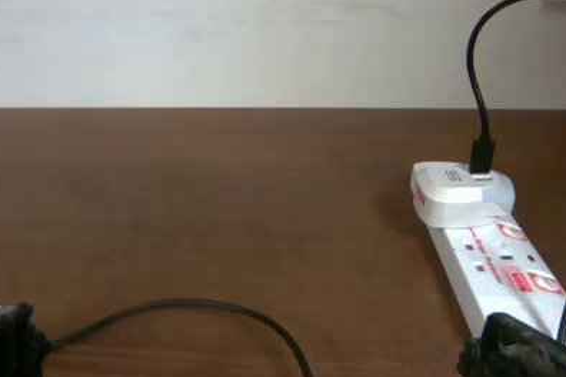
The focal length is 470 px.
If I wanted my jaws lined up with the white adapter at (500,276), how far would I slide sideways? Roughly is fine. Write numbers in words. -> right by sixteen centimetres
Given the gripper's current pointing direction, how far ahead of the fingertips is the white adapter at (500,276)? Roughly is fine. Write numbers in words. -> eighteen centimetres
